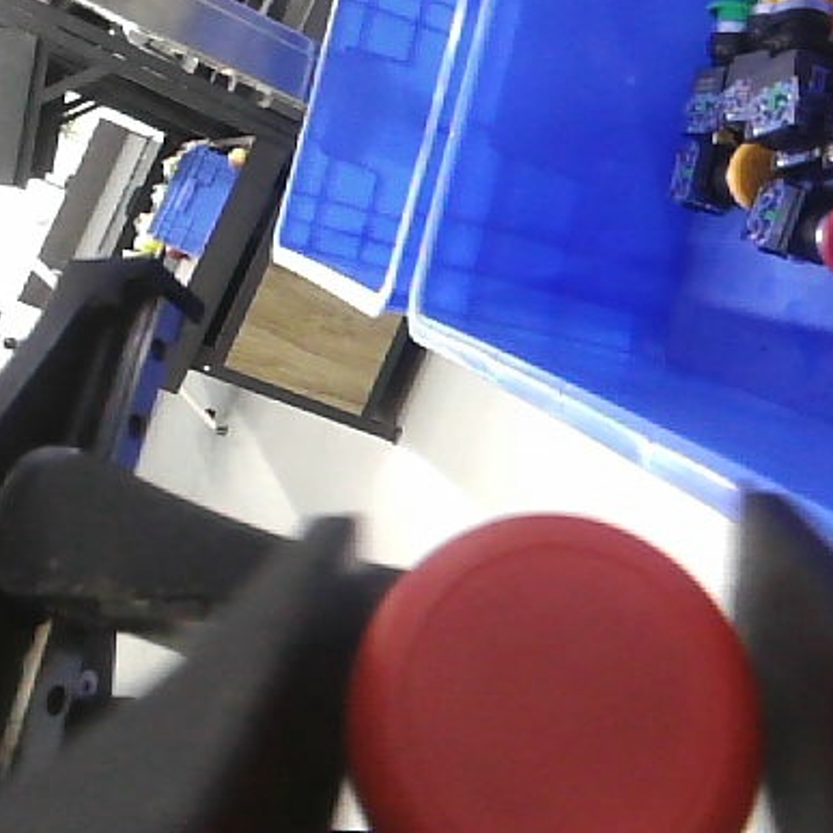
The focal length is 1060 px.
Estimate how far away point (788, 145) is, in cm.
51.7
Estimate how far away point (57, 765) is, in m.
0.070
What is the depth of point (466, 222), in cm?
58.3
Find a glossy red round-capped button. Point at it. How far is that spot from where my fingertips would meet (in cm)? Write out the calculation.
Where the fingertips would meet: pixel (552, 582), depth ≈ 11.7 cm
Glossy red round-capped button: pixel (554, 681), depth ≈ 9.3 cm
Ahead = object depth - fingertip depth = 9.3 - 11.7 = -2.4 cm
Right of the fingertips ≈ 0.0 cm
Down from the fingertips ≈ 0.2 cm
Distance = √(ahead² + right² + down²) = √((-2.4)² + 0.0² + 0.2²) = 2.4 cm
